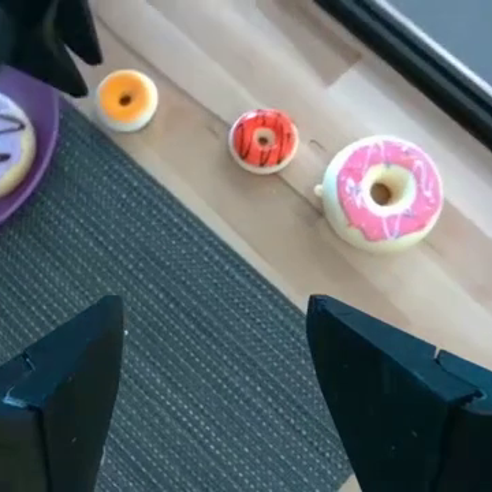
fingers -> the small red donut near 264,140: lateral, vertical, depth? In m, please. Answer in a sentence.
Answer: The small red donut near 264,140 is 0.051 meters to the right, 0.012 meters up and 0.249 meters forward.
Current distance from fingertips to the small orange donut near 126,100? In m, please. Tell me briefly.
Answer: My estimate: 0.277 meters.
Measure how far the pink donut near 380,192 is from the gripper's fingertips. In m, please. Tell me briefly.
Answer: About 0.258 meters.
